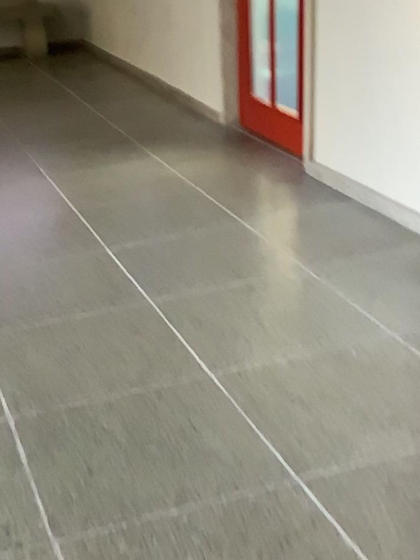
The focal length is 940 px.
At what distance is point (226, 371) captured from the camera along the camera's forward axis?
10.3 ft

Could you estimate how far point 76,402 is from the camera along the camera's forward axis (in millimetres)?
3001

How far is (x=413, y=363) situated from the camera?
314 centimetres

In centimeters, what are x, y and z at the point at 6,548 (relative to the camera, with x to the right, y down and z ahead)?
(-52, 69, 233)

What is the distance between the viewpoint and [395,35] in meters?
4.22

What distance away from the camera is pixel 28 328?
3.55m

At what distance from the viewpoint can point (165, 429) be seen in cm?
283

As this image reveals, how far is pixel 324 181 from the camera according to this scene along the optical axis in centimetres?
504

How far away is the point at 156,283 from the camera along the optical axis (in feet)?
12.7

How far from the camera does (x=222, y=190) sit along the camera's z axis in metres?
5.01

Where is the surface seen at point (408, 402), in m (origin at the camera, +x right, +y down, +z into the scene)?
(0.61, 0.38, 2.91)

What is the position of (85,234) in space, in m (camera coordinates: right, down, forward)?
(-0.60, -0.22, 4.48)
